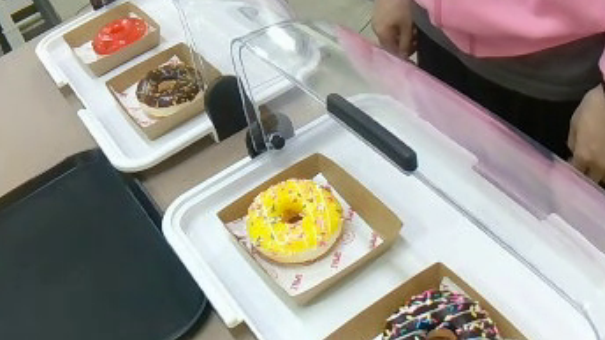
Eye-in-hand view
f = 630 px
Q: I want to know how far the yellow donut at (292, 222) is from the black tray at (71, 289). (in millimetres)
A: I get 251 millimetres.
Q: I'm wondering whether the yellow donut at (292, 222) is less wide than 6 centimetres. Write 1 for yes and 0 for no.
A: 0
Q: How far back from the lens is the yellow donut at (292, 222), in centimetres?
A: The depth is 61.6 centimetres.
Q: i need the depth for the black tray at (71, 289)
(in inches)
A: Maybe 26.1 inches.
